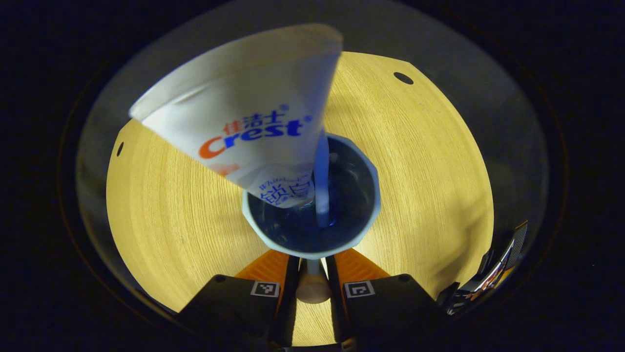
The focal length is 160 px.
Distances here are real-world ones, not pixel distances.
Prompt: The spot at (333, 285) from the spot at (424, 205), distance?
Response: approximately 222 mm

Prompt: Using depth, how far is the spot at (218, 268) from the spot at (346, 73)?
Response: approximately 478 mm

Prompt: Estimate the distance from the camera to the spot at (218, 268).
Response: approximately 188 mm

